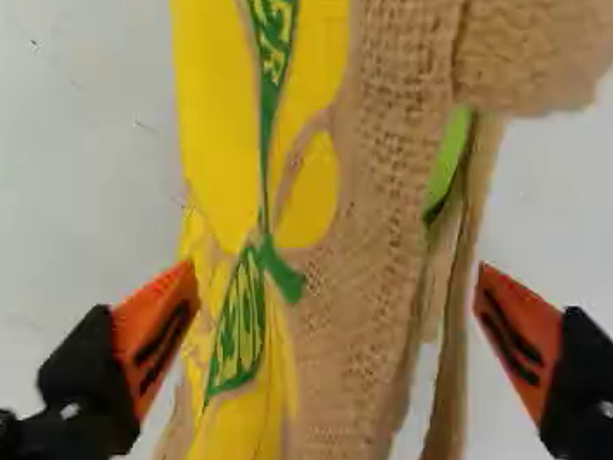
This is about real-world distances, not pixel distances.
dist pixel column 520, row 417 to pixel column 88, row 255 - 46.6 centimeters
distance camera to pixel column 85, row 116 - 34.6 centimeters
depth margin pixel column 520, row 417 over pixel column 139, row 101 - 10.5 centimeters
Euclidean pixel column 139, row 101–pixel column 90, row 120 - 4.5 centimeters
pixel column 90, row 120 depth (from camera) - 34.7 centimeters
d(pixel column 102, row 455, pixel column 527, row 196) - 35.4 centimeters
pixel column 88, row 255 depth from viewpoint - 39.5 centimeters
